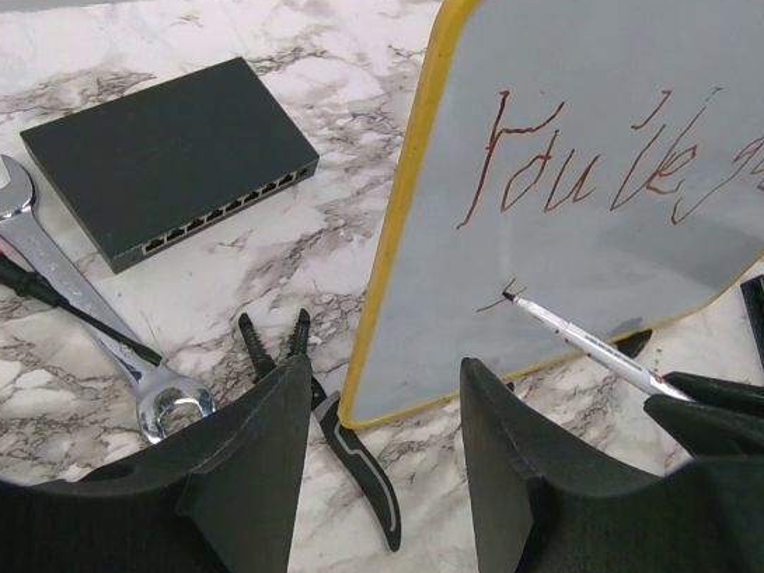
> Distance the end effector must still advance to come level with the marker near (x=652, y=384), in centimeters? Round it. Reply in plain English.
The forward distance from the fingertips along the gripper's pointing direction to the marker near (x=652, y=384) is 6 centimeters.
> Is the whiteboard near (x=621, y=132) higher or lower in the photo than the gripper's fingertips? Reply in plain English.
In the photo, the whiteboard near (x=621, y=132) appears higher than the gripper's fingertips.
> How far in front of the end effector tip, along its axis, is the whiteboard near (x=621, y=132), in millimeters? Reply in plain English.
Only counting the approach direction, the whiteboard near (x=621, y=132) is forward of the fingertip plane by 107 millimeters.
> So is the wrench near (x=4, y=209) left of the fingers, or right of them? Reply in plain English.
Measured against the claw, the wrench near (x=4, y=209) lies left.
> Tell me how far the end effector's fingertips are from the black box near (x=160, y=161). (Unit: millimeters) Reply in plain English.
The gap from the gripper tips to the black box near (x=160, y=161) is around 283 millimeters.
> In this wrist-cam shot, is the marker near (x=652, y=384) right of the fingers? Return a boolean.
true
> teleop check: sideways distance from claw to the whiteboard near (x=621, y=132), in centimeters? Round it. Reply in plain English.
The left/right displacement of the whiteboard near (x=621, y=132) relative to the tool tip is 9 centimeters to the right.
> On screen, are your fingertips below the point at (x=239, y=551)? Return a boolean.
False.
